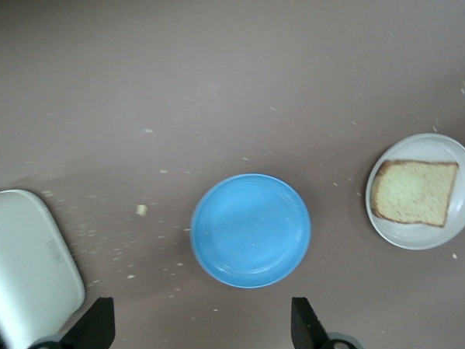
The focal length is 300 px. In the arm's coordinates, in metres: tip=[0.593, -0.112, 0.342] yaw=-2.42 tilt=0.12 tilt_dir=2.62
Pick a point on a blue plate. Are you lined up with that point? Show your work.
Blue plate: pixel (250, 225)
Going straight down, the gripper lands at: (208, 185)
Offset right in the picture ≈ 0.069 m
Offset up in the picture ≈ -0.069 m
Picture right, in the arm's axes = (cos(yaw), sin(yaw)) = (cos(-2.42), sin(-2.42)) = (-0.751, -0.661)
Picture up, in the arm's axes = (-sin(yaw), cos(yaw)) = (0.661, -0.751)
Move = offset right × picture right + offset up × picture up = 0.069 × (-0.751, -0.661) + (-0.069) × (0.661, -0.751) = (-0.097, 0.006) m
Goal = tip + move = (0.593, -0.112) + (-0.097, 0.006) = (0.496, -0.106) m
Distance to move = √((-0.097)² + 0.006²) = 0.097 m
Lined up (within 0.02 m)? 0.097 ≥ 0.02, so no
